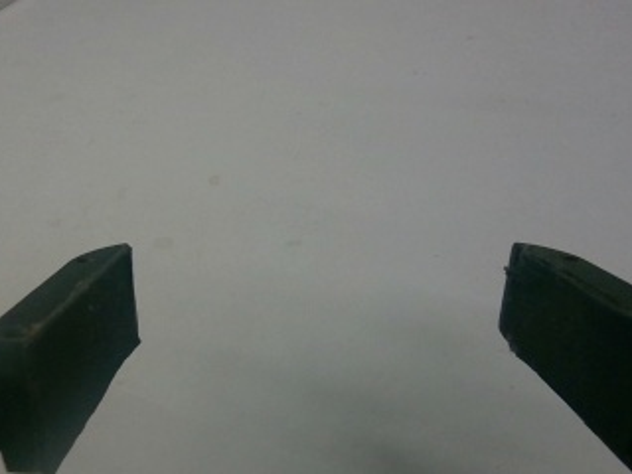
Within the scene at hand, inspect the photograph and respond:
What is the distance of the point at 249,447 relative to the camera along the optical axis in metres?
0.13

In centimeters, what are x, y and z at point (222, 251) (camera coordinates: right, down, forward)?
(-4.1, 0.6, 18.2)

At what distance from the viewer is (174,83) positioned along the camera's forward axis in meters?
0.28

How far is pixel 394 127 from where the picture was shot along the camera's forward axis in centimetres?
22.9

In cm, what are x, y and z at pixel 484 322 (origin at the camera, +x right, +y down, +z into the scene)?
(5.8, 3.0, 15.5)

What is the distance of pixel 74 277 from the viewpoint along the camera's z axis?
0.244ft

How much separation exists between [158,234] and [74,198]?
0.06 meters

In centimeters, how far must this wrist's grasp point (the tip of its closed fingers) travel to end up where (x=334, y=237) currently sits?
7.2

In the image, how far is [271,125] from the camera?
23.9 cm

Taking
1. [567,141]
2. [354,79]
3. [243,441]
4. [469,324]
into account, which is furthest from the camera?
[354,79]

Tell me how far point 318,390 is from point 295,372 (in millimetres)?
10

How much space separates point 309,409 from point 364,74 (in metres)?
0.20

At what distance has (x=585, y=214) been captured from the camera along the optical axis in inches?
7.22

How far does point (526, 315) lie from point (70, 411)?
0.09 meters

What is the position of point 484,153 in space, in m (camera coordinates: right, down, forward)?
(0.080, -0.040, 0.211)

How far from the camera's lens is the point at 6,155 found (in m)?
0.24

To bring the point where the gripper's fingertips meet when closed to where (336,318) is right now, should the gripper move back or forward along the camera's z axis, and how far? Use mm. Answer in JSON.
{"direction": "forward", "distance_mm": 46}

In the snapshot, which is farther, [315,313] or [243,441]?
[315,313]

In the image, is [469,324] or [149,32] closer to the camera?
[469,324]

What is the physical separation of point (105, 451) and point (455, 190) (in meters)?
0.17

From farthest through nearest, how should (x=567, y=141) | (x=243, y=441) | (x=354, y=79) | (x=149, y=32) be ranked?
(x=149, y=32), (x=354, y=79), (x=567, y=141), (x=243, y=441)

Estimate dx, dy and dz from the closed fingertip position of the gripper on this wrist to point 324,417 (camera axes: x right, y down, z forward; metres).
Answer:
(0.004, 0.051, 0.024)

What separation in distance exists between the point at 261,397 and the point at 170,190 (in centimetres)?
11.7

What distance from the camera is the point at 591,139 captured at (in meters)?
0.21

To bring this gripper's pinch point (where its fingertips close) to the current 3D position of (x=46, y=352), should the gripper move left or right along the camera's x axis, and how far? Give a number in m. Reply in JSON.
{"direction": "left", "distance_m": 0.039}

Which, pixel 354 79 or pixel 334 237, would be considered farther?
pixel 354 79

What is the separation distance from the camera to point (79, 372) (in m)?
0.07
